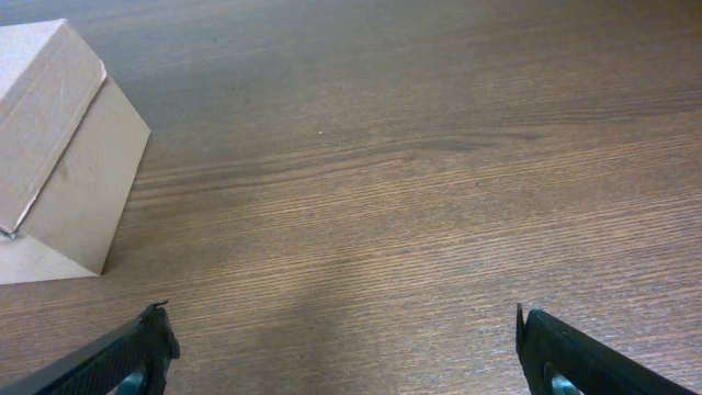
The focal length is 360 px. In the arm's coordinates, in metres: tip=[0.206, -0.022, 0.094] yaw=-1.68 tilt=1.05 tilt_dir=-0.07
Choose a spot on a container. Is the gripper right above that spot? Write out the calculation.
Container: pixel (60, 143)
Spot straight below the gripper: (364, 386)
Offset right in the picture ~ -0.173 m
Offset up in the picture ~ 0.120 m
Picture right, in the arm's axes = (cos(yaw), sin(yaw)) = (cos(-1.68), sin(-1.68)) = (-0.109, -0.994)
Picture up, in the arm's axes = (-sin(yaw), cos(yaw)) = (0.994, -0.109)
Move = offset right * picture right + offset up * picture up = -0.173 * (-0.109, -0.994) + 0.120 * (0.994, -0.109) = (0.138, 0.159) m
New position = tip + move = (0.206, -0.022) + (0.138, 0.159) = (0.344, 0.137) m
Length of the move = sqrt(0.138**2 + 0.159**2) = 0.211 m
Lined up (within 0.02 m)? 0.211 >= 0.02, so no
